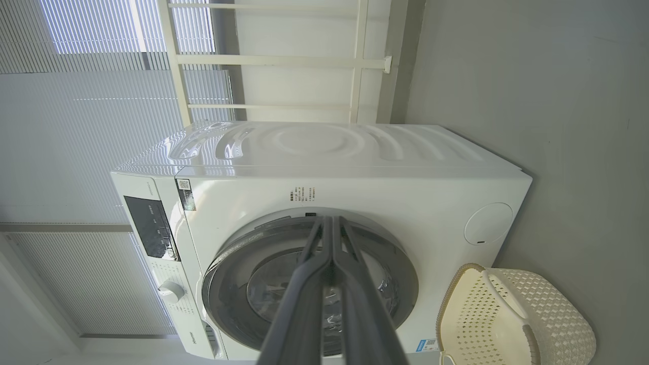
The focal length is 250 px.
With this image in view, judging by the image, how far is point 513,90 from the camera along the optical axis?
1.728 ft

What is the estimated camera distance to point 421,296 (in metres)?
0.581

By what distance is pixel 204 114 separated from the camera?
1.143m

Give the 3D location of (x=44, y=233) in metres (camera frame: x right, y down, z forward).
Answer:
(-1.736, 0.330, 1.463)

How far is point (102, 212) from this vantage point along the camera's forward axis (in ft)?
4.645

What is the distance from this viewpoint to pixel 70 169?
4.251ft

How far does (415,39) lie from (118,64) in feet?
4.291

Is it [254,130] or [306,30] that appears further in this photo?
[306,30]

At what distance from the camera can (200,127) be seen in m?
0.659

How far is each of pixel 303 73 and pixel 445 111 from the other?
602 millimetres

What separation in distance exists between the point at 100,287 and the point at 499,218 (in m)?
2.347

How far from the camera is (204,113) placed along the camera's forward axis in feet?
3.752

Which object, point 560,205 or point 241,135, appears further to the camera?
point 241,135

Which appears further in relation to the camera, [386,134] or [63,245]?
[63,245]

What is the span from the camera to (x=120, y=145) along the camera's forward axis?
1255 millimetres

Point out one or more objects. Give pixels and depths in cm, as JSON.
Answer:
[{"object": "white railing", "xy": [284, 60], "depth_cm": 102.5}]

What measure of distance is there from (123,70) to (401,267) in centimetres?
141.1

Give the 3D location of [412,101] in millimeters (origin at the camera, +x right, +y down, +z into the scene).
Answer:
(378, -339, 1055)
